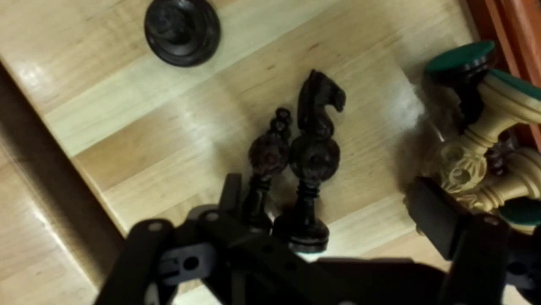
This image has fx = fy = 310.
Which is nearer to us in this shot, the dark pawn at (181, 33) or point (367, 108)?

dark pawn at (181, 33)

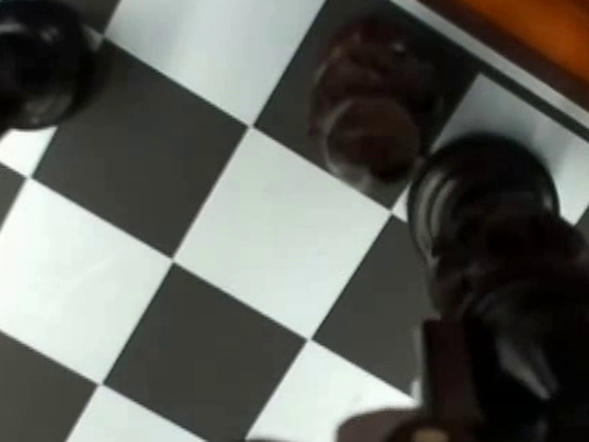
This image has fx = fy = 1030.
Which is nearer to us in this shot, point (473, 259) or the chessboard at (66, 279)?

point (473, 259)

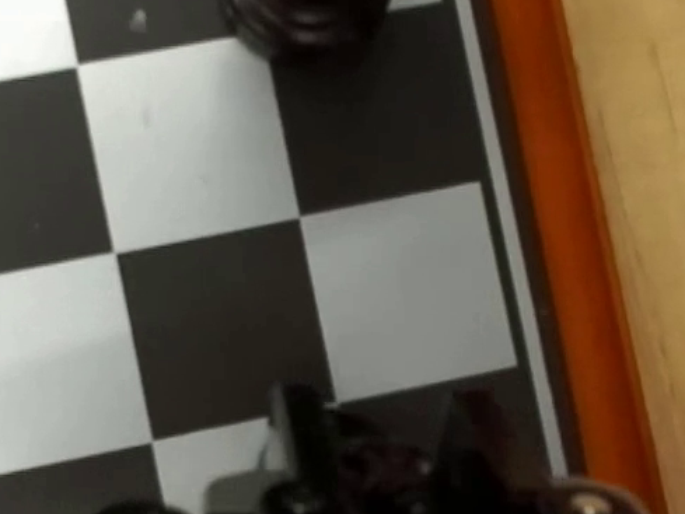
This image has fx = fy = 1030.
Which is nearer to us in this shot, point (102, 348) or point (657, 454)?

point (102, 348)

